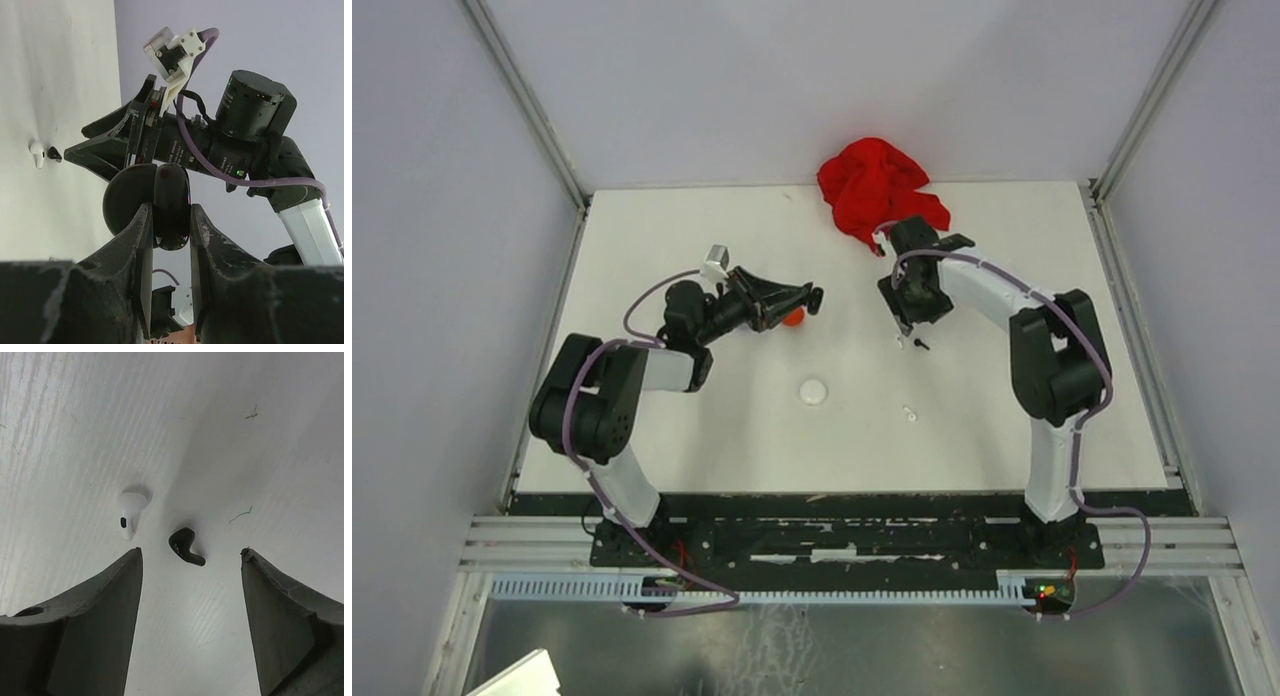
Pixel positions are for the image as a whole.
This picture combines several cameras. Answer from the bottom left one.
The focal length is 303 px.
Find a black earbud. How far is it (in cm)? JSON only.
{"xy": [187, 547], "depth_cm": 18.2}
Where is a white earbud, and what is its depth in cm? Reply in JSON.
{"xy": [130, 511], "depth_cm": 16.4}
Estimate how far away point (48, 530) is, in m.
0.18
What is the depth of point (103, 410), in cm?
14.5
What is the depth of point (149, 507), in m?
0.18
